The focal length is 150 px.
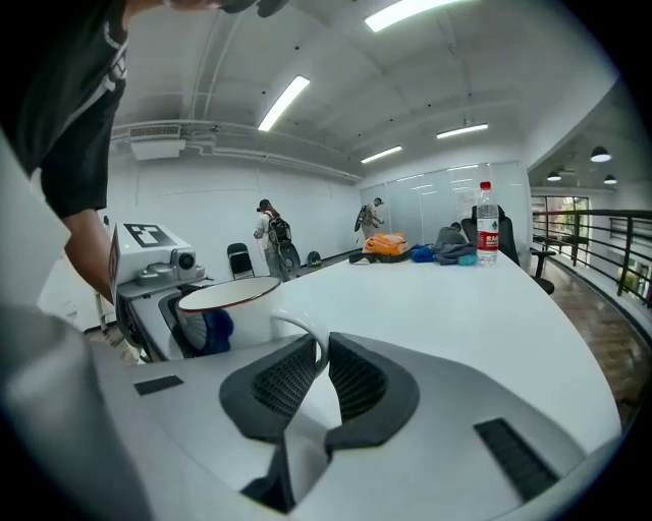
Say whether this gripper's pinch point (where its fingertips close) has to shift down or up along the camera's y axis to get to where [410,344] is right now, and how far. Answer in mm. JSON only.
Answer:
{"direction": "down", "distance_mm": 54}

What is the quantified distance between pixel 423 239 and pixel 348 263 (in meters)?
4.733

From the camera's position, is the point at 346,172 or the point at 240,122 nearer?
the point at 240,122

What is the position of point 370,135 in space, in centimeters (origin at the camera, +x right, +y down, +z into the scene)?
(138.5, -358.4, 377.3)

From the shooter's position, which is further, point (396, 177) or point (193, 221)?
point (396, 177)

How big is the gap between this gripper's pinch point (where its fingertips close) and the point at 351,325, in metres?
0.141

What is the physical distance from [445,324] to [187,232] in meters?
3.744

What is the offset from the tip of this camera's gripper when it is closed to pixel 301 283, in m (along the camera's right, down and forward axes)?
(-0.062, 0.030, 0.354)

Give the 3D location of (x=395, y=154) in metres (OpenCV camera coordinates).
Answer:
(2.397, -3.404, 4.285)

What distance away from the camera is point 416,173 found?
3994 millimetres

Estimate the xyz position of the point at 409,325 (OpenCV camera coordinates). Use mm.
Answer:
(122, 99, 193)

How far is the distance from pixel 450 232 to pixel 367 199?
3.785 meters

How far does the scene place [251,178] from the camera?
322.7 cm

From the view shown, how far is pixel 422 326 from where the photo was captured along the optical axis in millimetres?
183

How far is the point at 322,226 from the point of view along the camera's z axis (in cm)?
472.4

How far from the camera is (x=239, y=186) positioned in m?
3.087

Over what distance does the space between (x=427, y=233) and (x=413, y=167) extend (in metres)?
2.124

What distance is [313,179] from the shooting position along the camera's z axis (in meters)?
4.395

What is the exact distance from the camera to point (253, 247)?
3398mm

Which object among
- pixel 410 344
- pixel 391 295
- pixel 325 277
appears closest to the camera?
pixel 410 344

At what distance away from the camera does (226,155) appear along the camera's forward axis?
2.468m

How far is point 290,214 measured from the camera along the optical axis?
13.096 feet

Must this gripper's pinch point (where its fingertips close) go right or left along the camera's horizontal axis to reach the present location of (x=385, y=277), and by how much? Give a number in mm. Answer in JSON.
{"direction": "right", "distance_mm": 175}

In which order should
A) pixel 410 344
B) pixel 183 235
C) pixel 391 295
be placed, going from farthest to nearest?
1. pixel 183 235
2. pixel 391 295
3. pixel 410 344

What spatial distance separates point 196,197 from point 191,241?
0.910 meters

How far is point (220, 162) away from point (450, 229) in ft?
15.606

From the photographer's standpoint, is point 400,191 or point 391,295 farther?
point 400,191
